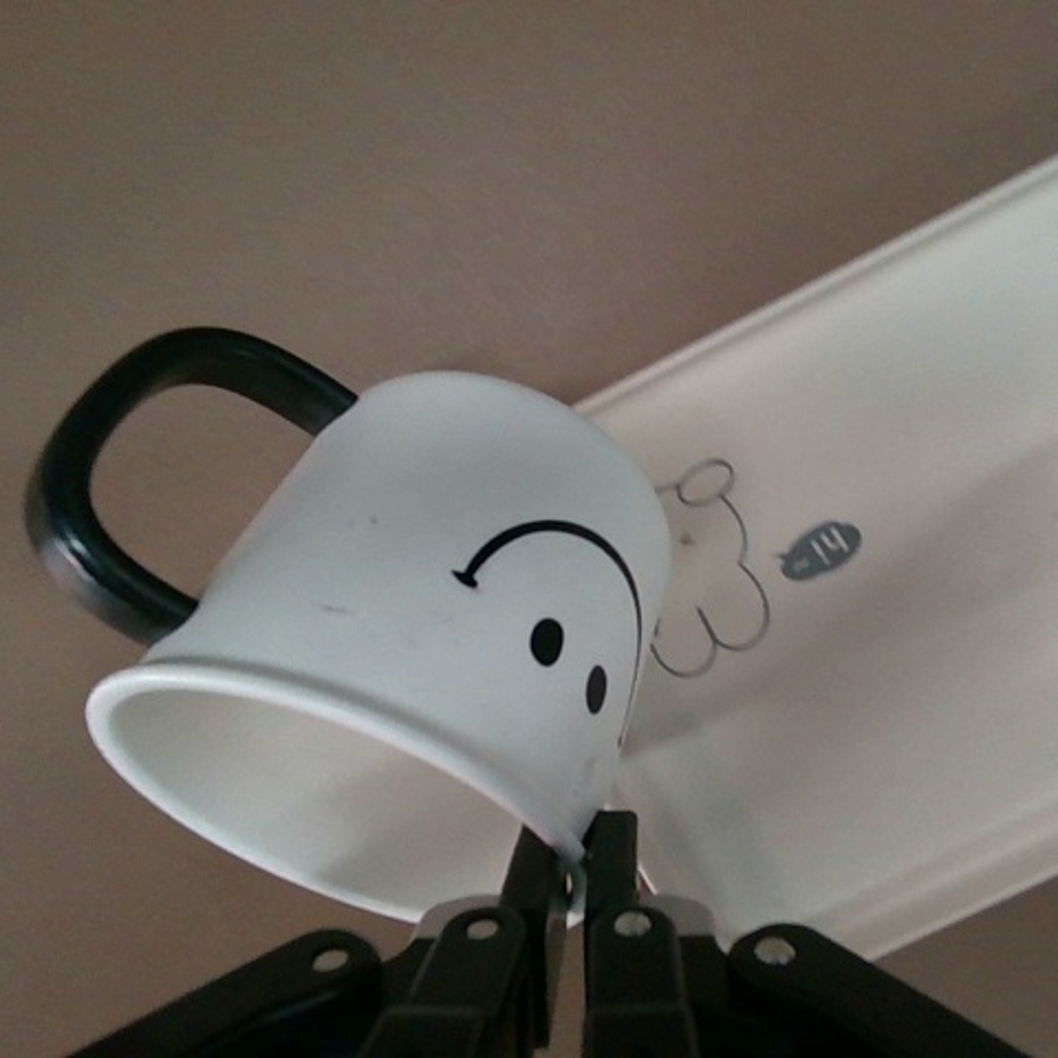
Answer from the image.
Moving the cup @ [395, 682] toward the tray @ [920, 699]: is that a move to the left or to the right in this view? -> Right.
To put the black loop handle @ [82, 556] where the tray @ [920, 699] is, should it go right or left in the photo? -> Right.
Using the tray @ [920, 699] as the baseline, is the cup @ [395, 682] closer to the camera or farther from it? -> Closer.
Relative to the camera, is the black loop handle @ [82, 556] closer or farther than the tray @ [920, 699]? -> Closer.
